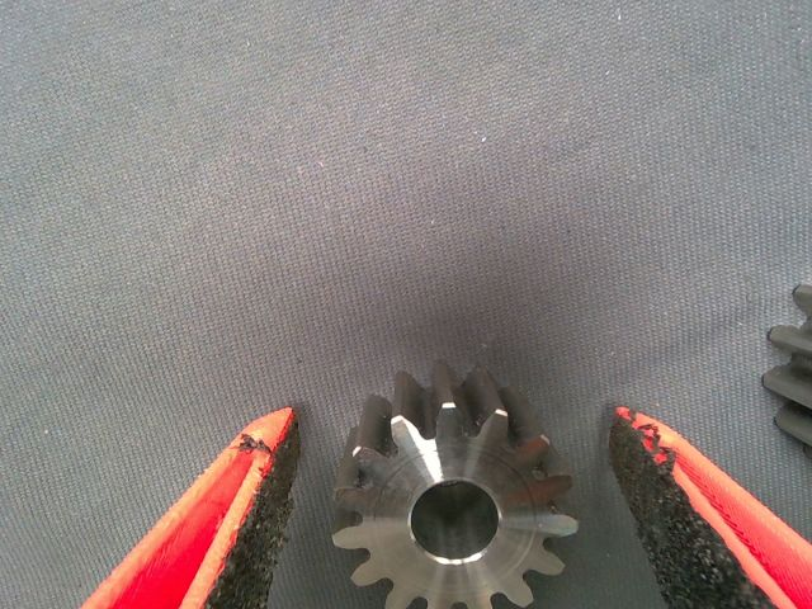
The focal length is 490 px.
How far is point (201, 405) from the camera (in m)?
0.103
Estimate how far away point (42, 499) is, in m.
0.106
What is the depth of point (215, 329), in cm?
10.1
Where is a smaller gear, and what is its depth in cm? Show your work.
Pixel: (453, 509)
Edge pixels: (336, 485), (569, 485)
Size in pixels = 569 - 336 = 233 px
Actual size ≈ 3.9 cm
Distance = focal length · actual size / size in pixels = 490 · 3.9 / 233 = 8.2 cm
